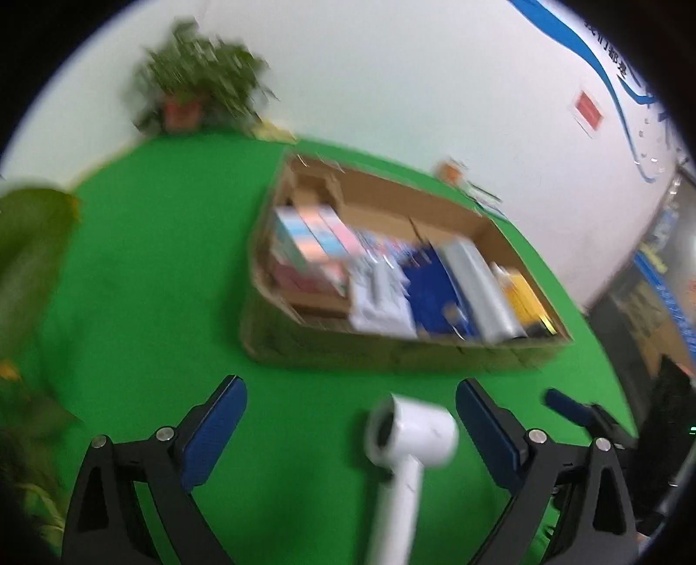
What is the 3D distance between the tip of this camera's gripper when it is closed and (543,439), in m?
0.094

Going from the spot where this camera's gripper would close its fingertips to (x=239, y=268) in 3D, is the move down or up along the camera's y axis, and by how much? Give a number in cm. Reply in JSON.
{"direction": "up", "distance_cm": 7.3}

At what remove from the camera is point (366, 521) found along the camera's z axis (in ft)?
0.534

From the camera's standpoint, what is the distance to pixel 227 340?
241 mm

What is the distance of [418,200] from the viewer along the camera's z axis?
49.2cm

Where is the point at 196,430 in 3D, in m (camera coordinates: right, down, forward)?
(-0.049, 0.042, 0.069)

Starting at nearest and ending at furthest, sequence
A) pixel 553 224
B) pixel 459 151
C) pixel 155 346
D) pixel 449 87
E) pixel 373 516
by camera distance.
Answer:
pixel 373 516
pixel 155 346
pixel 449 87
pixel 459 151
pixel 553 224

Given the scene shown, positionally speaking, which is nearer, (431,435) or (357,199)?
(431,435)

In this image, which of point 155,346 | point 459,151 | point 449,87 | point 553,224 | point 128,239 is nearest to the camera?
point 155,346

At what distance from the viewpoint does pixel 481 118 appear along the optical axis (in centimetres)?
76.6

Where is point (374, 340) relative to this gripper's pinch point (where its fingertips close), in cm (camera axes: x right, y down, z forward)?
(2.1, -0.3, 8.3)

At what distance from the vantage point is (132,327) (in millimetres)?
207

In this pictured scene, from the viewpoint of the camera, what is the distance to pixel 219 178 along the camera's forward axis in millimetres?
461

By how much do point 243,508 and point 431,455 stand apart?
149 millimetres

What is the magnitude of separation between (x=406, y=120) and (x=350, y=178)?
22.99 inches

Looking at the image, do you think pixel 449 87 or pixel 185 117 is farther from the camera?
pixel 449 87

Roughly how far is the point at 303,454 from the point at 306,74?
0.988 m

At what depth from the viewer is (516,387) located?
1.040 feet

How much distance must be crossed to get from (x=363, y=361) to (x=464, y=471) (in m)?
0.160

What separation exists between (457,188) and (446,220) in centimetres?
54.9

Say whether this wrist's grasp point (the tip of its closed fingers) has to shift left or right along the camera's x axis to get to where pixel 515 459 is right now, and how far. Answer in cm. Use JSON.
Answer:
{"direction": "right", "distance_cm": 5.1}

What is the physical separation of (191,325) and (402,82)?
954mm

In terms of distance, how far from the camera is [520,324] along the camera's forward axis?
289 mm

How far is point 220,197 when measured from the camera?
412 mm

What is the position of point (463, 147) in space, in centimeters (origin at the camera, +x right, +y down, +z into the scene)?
(45.1, -60.3, 86.3)

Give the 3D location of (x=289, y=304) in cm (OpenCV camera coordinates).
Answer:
(-4.7, 0.3, 20.9)

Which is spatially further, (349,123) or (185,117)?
(349,123)
